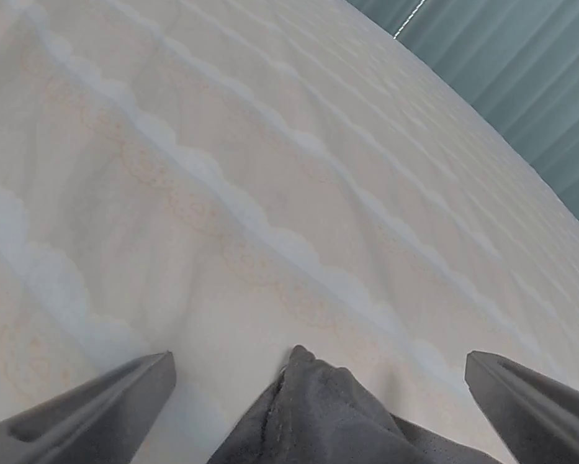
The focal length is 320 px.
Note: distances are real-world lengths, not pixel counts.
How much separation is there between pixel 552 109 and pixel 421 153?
3.902 ft

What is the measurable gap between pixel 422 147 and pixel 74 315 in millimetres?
336

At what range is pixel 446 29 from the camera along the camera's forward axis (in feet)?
3.308

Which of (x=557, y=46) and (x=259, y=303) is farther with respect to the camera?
(x=557, y=46)

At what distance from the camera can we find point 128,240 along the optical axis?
0.355 feet

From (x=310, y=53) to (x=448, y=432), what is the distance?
13.93 inches

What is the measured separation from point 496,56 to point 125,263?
54.64 inches

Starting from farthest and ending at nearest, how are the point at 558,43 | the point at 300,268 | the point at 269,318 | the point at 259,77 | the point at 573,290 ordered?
the point at 558,43
the point at 573,290
the point at 259,77
the point at 300,268
the point at 269,318

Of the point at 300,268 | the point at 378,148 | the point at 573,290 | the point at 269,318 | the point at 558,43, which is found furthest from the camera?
the point at 558,43

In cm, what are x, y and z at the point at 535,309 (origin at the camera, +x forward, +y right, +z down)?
(24.7, 22.5, 7.7)

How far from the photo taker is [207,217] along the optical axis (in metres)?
0.131

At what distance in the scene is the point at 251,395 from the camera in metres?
0.099

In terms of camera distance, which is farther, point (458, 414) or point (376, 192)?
point (376, 192)

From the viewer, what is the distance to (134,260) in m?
0.106

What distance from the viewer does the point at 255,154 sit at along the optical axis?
17.1cm

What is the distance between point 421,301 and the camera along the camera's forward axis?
17.0cm

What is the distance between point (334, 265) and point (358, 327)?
3.1 centimetres

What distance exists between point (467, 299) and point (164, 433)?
0.191 m

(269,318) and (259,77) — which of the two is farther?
(259,77)

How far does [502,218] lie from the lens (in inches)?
13.50

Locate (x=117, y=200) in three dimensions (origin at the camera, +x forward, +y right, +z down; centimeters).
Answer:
(11.4, -6.5, -1.1)

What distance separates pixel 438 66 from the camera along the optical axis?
1104 millimetres

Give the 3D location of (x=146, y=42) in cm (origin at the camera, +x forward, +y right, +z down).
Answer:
(18.1, -9.6, -12.1)
